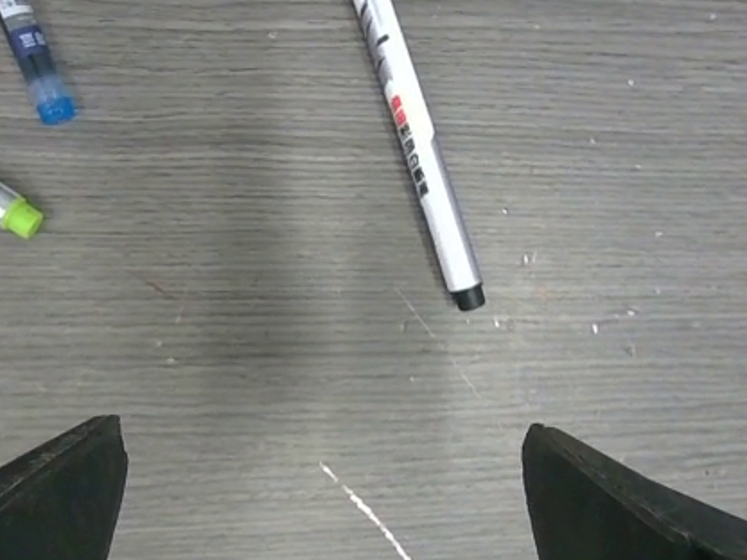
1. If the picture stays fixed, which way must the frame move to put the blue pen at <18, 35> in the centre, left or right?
Left.
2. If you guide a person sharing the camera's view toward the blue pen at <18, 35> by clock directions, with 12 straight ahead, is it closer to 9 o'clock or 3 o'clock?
9 o'clock.
